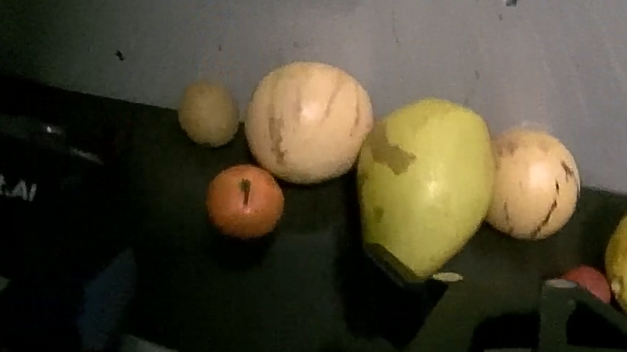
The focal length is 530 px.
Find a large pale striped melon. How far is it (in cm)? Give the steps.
Position in the image: (309, 122)
Edge pixels: (279, 178), (333, 66)
Apparent size = sqrt((333 - 279)^2 + (178 - 66)^2) = 124 px
Real size: about 4.1 cm
Depth = focal length * real size / apparent size = 530 * 4.1 / 124 = 17.5 cm
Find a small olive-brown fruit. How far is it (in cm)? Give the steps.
Position in the image: (209, 114)
Edge pixels: (199, 144), (219, 84)
Apparent size = sqrt((219 - 199)^2 + (144 - 84)^2) = 63 px
Real size: about 2.3 cm
Depth = focal length * real size / apparent size = 530 * 2.3 / 63 = 19.3 cm
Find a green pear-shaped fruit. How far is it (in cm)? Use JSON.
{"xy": [424, 183], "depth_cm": 14.4}
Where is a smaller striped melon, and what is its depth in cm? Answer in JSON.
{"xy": [531, 183], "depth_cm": 15.2}
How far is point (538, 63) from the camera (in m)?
0.166
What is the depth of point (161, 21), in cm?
19.9
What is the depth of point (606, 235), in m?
0.163
